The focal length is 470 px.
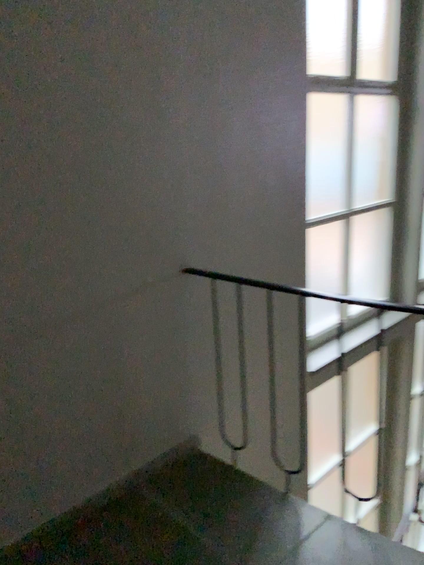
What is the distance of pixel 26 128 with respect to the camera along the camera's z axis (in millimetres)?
1529

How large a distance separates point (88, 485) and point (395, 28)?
12.6 ft

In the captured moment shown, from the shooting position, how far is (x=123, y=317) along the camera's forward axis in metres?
1.91

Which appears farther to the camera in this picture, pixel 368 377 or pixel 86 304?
pixel 368 377

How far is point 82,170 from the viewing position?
169cm

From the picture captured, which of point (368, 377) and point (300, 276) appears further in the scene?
point (368, 377)

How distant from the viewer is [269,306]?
2018 mm

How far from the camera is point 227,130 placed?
214 centimetres

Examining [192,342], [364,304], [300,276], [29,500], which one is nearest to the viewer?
[29,500]

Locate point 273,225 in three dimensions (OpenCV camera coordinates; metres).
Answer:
(0.33, -0.27, 2.48)

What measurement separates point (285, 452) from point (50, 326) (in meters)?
1.23

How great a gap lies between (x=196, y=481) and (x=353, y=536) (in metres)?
0.68

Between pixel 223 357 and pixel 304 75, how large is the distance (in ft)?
5.00

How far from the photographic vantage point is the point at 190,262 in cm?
212

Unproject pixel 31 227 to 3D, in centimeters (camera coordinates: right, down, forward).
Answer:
(-61, -17, 159)

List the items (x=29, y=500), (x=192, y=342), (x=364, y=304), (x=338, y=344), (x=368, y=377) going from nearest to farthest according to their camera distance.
(x=29, y=500)
(x=192, y=342)
(x=364, y=304)
(x=338, y=344)
(x=368, y=377)

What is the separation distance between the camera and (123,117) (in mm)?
1767

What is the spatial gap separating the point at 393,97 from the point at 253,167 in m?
2.19

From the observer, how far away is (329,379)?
3.33 meters

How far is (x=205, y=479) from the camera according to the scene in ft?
6.82

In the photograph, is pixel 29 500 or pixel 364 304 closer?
pixel 29 500

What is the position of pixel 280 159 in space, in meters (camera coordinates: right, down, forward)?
(0.36, -0.61, 2.43)

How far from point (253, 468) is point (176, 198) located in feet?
4.80
